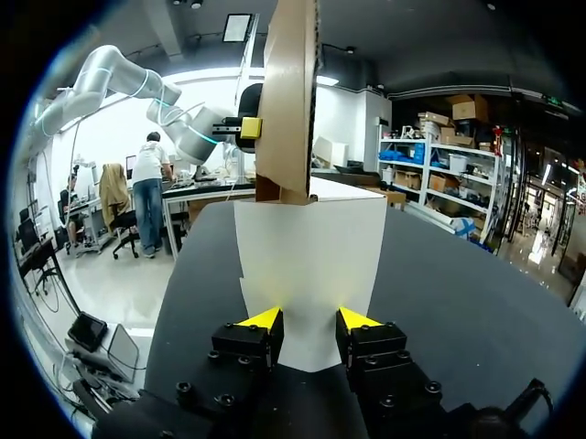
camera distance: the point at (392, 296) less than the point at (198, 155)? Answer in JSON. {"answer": true}
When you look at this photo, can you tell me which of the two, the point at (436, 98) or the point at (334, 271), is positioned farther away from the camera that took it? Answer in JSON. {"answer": "point at (436, 98)"}
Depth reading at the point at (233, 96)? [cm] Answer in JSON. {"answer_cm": 238.1}
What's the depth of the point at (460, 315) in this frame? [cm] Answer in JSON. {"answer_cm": 17.8}
